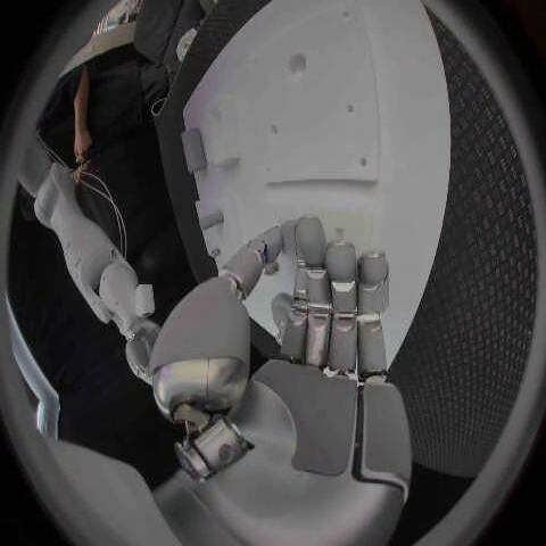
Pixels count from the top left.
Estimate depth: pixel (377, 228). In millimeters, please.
The picture puts pixel (377, 228) at a depth of 103 mm.
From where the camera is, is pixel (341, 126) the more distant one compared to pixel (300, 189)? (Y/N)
N
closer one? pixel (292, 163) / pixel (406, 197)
In this photo, of pixel (292, 163) and pixel (406, 197), the one closer to the camera is pixel (406, 197).
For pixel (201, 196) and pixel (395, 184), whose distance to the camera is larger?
Comparing how far pixel (201, 196) and pixel (395, 184) are from the camera, the farther is pixel (201, 196).
